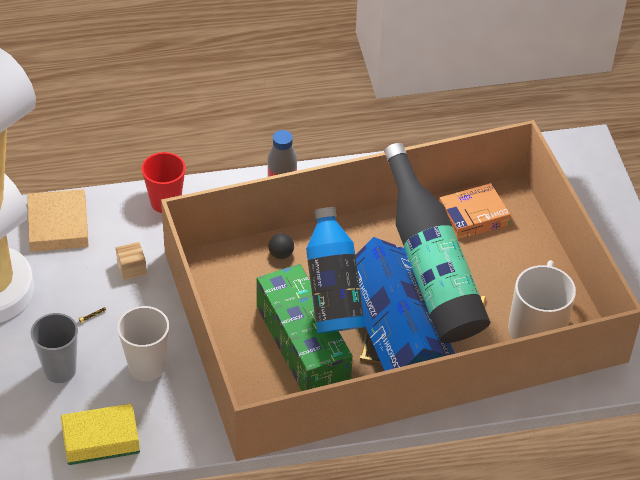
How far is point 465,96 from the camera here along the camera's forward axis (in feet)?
13.509

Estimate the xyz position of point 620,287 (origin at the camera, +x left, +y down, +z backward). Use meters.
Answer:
(-0.433, 0.069, -2.378)

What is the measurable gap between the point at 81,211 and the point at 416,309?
56.3 centimetres

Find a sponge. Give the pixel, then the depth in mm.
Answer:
[100,434], 2274 mm

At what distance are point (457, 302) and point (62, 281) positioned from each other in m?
0.612

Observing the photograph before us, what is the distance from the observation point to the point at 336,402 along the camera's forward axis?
2260 millimetres

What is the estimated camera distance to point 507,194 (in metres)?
2.634

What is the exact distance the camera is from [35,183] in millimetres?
3882

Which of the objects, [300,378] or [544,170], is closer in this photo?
[300,378]

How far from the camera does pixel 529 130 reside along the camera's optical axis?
258.7 cm

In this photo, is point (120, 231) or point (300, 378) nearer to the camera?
point (300, 378)

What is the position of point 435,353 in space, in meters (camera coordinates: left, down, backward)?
(-0.162, 0.159, -2.314)

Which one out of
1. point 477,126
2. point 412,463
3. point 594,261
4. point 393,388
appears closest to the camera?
point 393,388

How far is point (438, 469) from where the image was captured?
11.110ft

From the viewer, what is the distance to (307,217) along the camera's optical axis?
8.444 feet

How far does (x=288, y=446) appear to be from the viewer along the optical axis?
2.303 meters

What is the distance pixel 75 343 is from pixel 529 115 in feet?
6.598

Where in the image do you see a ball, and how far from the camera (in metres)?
(281,246), 2.503 metres

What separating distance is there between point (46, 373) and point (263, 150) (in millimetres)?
1685
